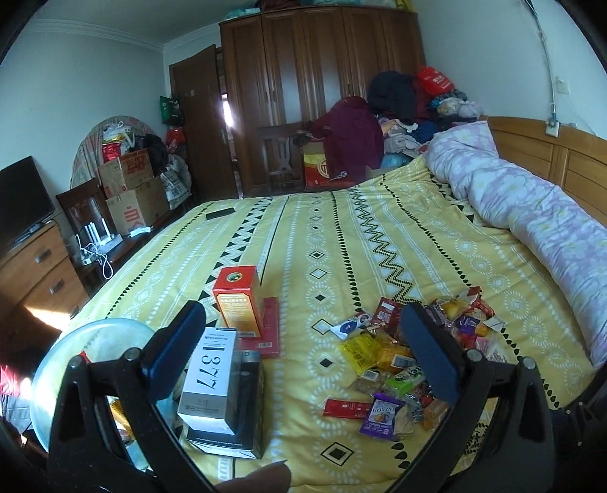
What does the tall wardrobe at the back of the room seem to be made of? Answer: Dark brown wood
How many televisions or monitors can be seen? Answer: One
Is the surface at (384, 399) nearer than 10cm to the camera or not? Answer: No.
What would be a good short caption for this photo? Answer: Snacks and boxes on a patterned yellow bed
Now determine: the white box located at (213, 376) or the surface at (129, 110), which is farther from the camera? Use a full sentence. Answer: Of the white box located at (213, 376) and the surface at (129, 110), the more distant from the viewpoint is the surface at (129, 110).
